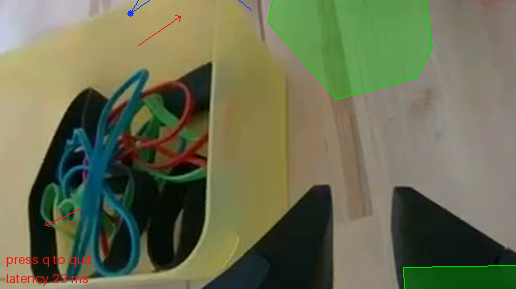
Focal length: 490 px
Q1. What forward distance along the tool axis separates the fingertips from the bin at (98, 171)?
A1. 4.2 in

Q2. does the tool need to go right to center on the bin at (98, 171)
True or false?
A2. false

